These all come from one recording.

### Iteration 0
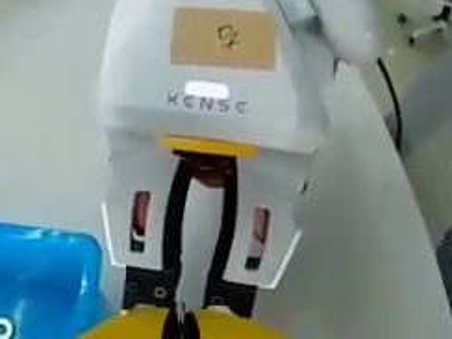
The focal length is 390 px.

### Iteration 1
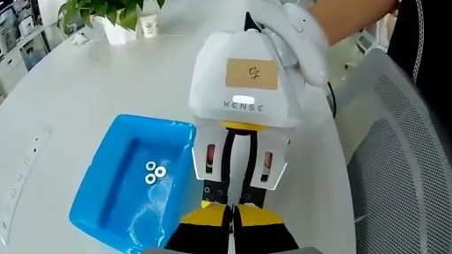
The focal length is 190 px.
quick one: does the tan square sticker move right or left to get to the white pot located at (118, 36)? left
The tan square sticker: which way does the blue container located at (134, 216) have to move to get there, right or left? right
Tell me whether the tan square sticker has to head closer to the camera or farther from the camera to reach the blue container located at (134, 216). farther
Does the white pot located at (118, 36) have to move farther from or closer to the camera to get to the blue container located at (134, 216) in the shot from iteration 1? closer
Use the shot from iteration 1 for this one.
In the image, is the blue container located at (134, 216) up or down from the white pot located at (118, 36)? down
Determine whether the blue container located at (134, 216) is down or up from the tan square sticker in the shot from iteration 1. down
